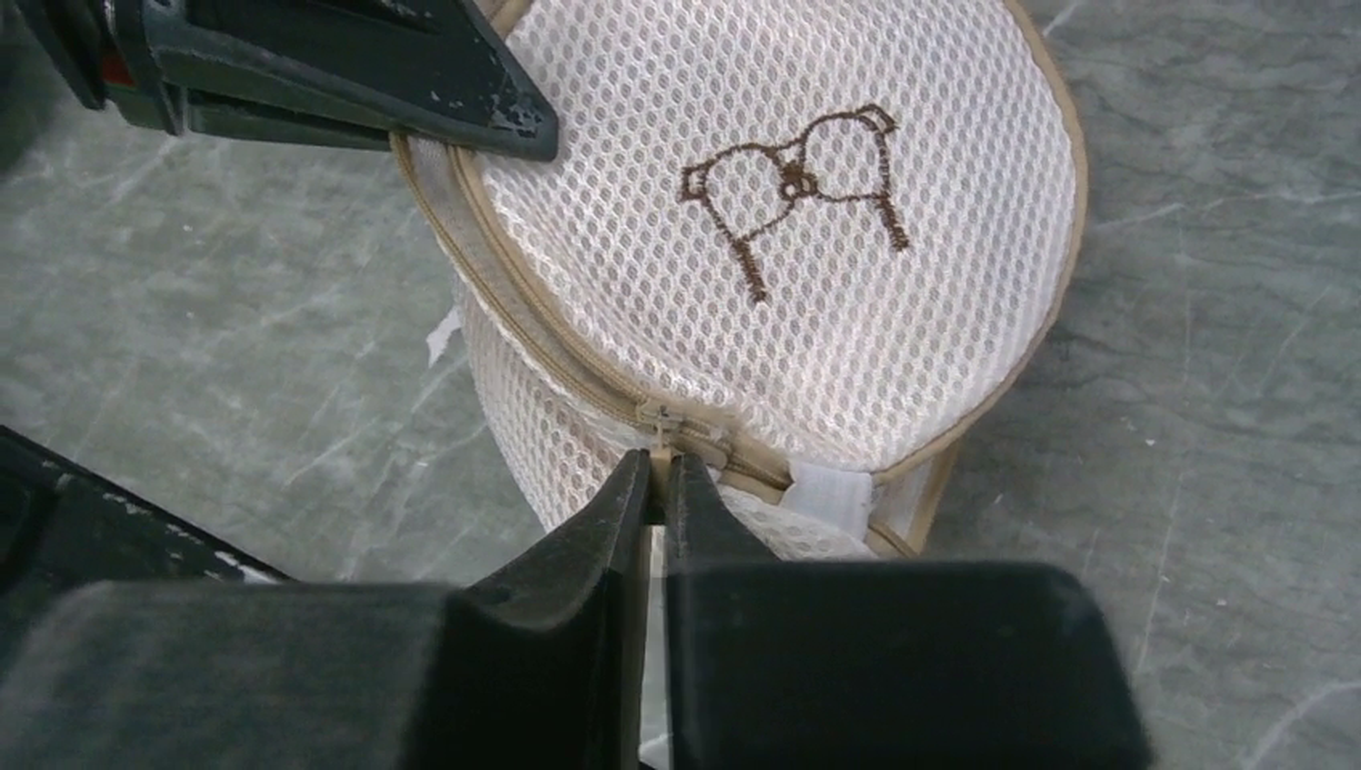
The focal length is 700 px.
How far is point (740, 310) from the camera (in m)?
0.168
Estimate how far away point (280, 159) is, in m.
0.328
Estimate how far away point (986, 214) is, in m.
0.176
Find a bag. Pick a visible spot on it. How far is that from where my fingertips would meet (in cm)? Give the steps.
Where the fingertips would meet: pixel (666, 469), depth ≈ 14.9 cm
Bag: pixel (767, 276), depth ≈ 17.0 cm
Forward = object depth − fingertip depth = 17.0 − 14.9 = 2.1 cm
Right of the fingertips ≈ 2.4 cm
Down from the fingertips ≈ -4.4 cm
Total distance = √(forward² + right² + down²) = √(2.1² + 2.4² + (-4.4)²) = 5.4 cm
